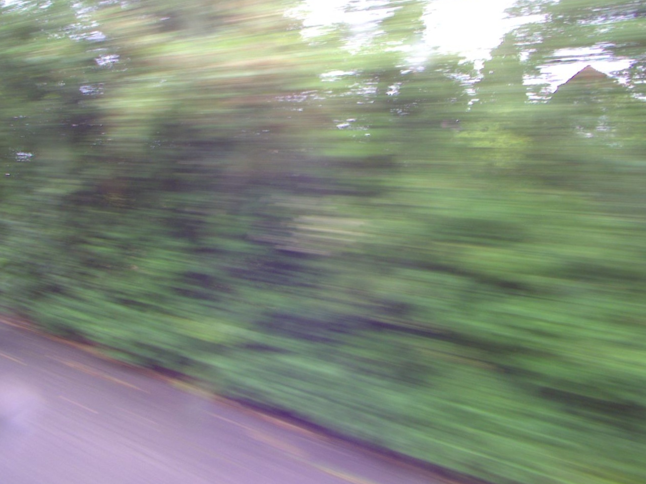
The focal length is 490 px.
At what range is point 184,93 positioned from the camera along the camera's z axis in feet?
11.6

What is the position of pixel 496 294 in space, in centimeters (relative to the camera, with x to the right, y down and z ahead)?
(124, 36, 358)

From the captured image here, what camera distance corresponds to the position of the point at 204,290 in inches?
187

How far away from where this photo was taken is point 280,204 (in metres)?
3.92

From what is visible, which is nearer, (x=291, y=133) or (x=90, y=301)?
(x=291, y=133)

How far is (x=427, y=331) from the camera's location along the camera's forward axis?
388 centimetres

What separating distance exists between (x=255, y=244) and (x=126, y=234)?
156 centimetres

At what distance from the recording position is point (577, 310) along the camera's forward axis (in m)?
3.18

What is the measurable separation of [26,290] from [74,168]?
1.98 m

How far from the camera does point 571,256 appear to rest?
317 cm

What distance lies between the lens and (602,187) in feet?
11.1

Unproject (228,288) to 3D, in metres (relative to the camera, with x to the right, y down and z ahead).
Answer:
(-0.88, 0.41, 4.49)

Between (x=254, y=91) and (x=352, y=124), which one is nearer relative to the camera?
(x=254, y=91)

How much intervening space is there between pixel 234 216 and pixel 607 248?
9.09 feet

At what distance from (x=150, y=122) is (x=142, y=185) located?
125 centimetres

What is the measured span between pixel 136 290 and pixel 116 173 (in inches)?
46.8

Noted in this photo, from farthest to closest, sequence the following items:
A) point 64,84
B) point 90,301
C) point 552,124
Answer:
point 90,301, point 64,84, point 552,124

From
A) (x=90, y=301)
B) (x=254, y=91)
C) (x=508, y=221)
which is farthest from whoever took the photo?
(x=90, y=301)

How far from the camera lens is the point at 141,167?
4950 millimetres

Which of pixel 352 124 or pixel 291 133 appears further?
pixel 352 124

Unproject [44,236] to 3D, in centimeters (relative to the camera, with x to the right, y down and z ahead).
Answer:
(-336, -6, 570)

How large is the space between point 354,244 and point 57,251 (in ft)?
12.8

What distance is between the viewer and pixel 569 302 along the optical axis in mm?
2902
